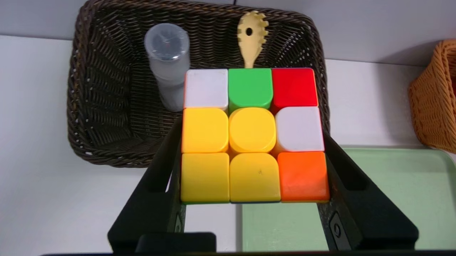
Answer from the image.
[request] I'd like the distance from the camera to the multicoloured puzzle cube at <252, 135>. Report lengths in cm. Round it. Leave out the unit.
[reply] 10
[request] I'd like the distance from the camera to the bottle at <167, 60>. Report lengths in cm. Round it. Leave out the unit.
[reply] 20
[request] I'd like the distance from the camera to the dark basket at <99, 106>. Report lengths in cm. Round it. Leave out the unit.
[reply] 28
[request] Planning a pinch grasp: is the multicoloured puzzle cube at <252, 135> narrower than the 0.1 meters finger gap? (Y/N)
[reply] Y
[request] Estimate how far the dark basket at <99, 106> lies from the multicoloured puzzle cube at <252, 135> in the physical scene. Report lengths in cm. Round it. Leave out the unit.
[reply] 25
